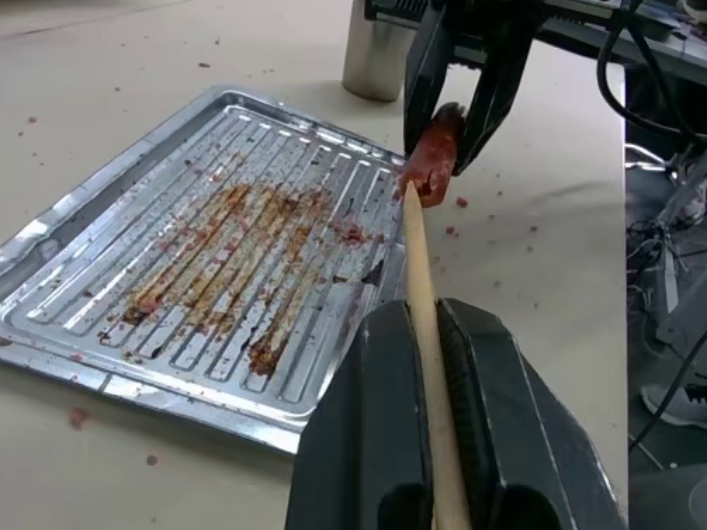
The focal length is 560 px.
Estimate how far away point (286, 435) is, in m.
0.168
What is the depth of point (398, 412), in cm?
6.7
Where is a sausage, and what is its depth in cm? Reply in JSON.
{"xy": [432, 162], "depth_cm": 21.3}
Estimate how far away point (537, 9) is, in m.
0.220
